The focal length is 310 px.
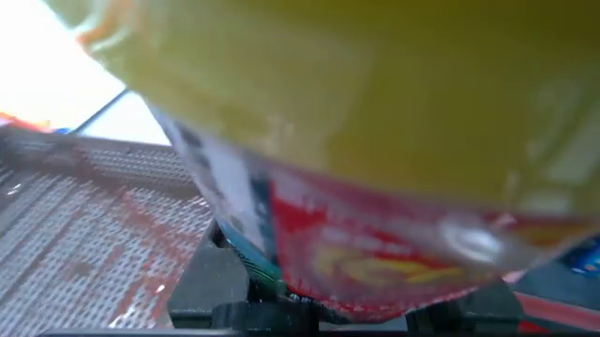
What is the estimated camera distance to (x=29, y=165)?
1.582ft

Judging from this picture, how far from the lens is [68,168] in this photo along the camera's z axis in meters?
0.489
